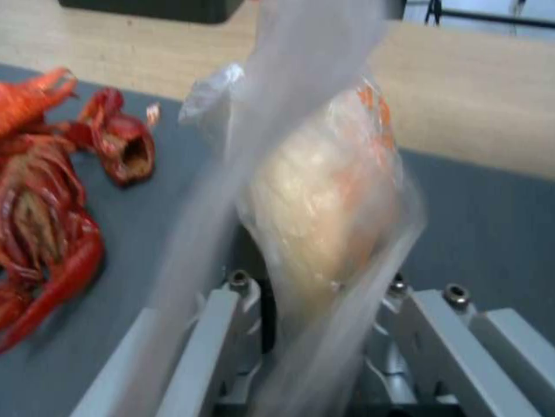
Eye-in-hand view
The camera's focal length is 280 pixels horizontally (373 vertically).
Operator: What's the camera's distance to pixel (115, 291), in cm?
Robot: I'd say 12.4 cm.
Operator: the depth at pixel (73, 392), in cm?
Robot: Its depth is about 10.1 cm.
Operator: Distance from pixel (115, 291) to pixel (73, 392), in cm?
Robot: roughly 3.2 cm
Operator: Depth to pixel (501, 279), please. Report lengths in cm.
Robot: The depth is 12.8 cm.
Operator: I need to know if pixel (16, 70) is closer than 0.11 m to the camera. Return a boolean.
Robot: false
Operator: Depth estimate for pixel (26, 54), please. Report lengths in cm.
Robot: I'd say 26.8 cm.
